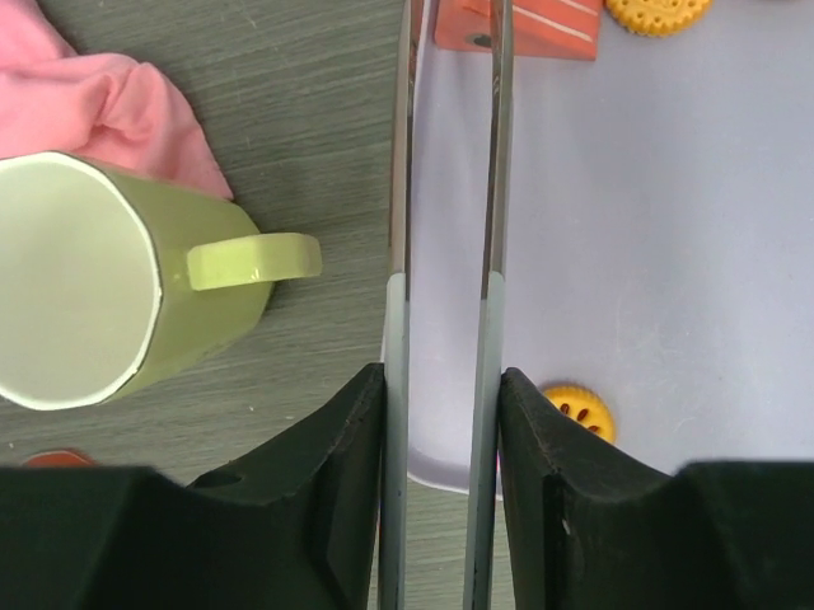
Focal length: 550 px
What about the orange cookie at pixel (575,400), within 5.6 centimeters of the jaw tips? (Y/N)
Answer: N
